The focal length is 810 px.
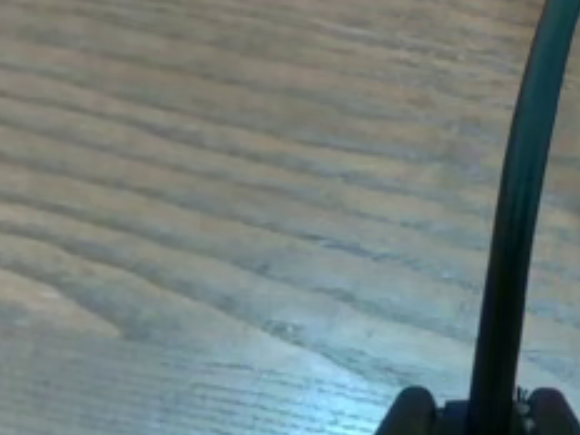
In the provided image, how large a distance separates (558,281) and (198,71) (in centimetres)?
12.9

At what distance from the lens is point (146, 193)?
0.892ft

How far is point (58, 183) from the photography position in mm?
279

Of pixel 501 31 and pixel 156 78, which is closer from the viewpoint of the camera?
pixel 501 31

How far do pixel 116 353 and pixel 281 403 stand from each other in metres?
0.06

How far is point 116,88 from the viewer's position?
10.67 inches

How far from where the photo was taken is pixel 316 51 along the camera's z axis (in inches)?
9.95

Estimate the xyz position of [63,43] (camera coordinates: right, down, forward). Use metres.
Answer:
(-0.069, -0.055, 0.274)

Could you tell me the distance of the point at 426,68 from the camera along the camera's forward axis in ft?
0.80

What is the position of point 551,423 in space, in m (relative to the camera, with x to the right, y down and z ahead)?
(0.026, 0.021, 0.080)

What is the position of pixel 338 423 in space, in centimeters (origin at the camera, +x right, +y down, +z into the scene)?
(1.6, 6.4, 26.3)

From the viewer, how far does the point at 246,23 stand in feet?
0.85

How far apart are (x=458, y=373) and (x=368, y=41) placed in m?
0.11

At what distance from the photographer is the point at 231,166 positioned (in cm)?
26.4

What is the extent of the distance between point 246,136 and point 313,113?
2.2 cm

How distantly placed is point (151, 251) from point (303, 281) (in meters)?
0.05

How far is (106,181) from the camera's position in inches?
10.82

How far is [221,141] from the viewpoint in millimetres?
264

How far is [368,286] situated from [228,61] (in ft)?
0.27
